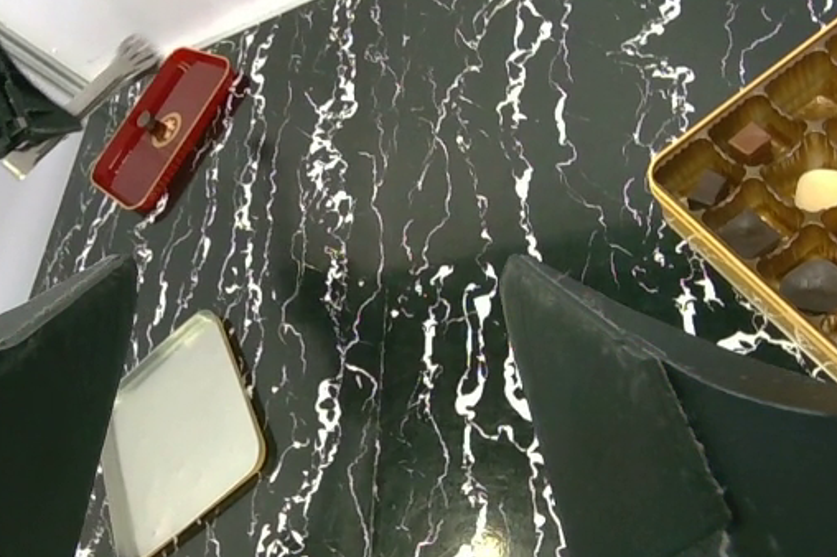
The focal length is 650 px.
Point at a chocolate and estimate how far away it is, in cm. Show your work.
Location: (748, 236)
Edges: (734, 250), (763, 221)
Size in the image = √((763 - 734)² + (250 - 221)²) = 41 px
True size ≈ 2.5 cm
Depth = focal length × true size / size in the image = 650 × 2.5 / 41 = 39.6 cm
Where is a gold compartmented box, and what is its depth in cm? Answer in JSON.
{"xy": [722, 183], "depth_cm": 42.3}
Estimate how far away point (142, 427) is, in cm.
67.1
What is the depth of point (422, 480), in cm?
47.8
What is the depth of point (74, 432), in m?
0.11
